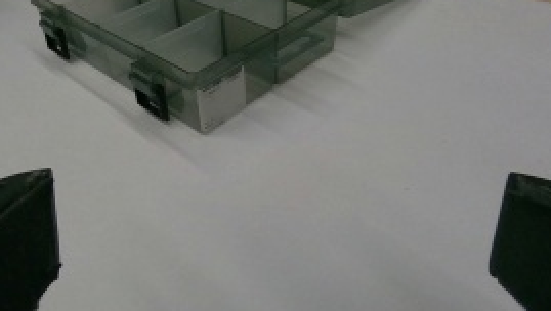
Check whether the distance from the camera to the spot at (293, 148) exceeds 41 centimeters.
nope
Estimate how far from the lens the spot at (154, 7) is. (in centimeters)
29.8 centimeters
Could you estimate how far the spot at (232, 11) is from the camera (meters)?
0.290 meters
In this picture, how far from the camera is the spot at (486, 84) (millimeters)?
282 millimeters
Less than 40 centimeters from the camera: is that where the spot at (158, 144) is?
yep
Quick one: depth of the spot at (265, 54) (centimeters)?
25.9 centimeters
